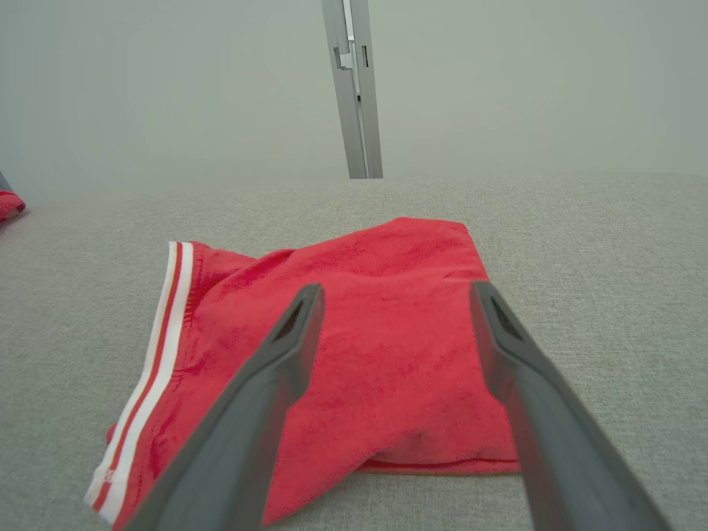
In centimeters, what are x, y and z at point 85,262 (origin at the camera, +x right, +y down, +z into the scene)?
(-26.7, -0.3, 37.8)

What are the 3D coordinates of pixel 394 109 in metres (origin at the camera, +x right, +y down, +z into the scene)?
(0.080, -0.308, 0.715)

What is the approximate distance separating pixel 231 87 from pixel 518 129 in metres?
0.58

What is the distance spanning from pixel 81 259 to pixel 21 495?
240 millimetres

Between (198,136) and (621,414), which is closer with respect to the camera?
(621,414)

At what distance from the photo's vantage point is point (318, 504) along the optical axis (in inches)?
6.91

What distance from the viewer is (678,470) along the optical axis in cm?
15.6

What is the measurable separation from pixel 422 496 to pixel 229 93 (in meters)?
0.81

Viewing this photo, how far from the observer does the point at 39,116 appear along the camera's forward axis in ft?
2.94

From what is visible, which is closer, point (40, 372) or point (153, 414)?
point (153, 414)

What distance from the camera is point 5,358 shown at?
282 mm

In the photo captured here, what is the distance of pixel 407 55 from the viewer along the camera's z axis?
655mm

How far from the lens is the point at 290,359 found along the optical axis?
0.08 metres

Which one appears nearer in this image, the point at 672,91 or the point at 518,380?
the point at 518,380

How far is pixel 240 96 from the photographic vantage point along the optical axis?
767 millimetres

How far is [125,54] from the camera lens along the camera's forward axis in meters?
0.77

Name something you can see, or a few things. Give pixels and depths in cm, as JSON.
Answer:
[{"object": "folded red garment", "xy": [390, 346], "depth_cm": 19.1}, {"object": "counter", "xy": [649, 294], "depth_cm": 23.8}]

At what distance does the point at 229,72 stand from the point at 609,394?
0.82m
